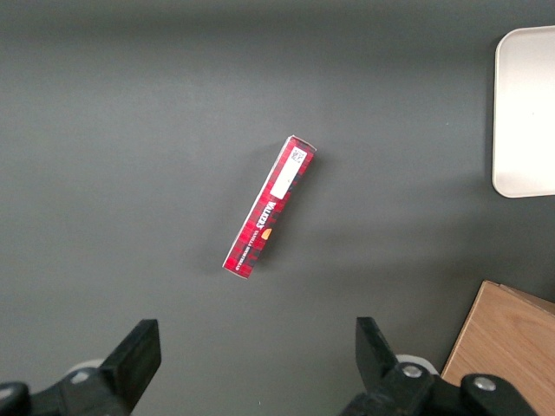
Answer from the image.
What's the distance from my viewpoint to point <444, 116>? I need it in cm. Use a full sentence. From the lens, point <444, 116> is about 54.0 cm away.
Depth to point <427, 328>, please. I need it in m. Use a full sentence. The distance between the lens and point <427, 328> is 0.600 m.
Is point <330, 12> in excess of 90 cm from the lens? No.
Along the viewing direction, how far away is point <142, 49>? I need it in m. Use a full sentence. The estimated depth of point <142, 49> from the camera is 0.515 m.
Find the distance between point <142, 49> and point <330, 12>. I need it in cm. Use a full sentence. The vector from point <142, 49> to point <330, 12> has a length of 29.4 cm.
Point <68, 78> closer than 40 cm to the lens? No.
